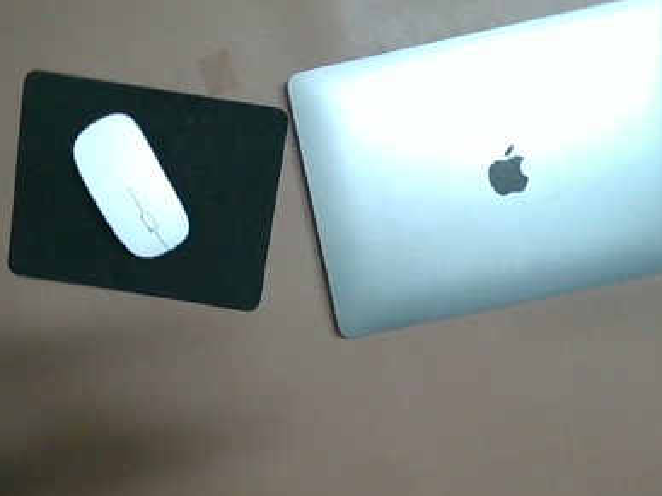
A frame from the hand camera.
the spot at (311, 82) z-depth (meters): 0.514
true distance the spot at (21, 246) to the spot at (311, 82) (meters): 0.263
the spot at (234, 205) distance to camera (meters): 0.524
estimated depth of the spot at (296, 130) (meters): 0.522
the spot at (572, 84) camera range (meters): 0.530
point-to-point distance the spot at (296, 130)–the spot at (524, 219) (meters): 0.192
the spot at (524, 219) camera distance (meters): 0.536
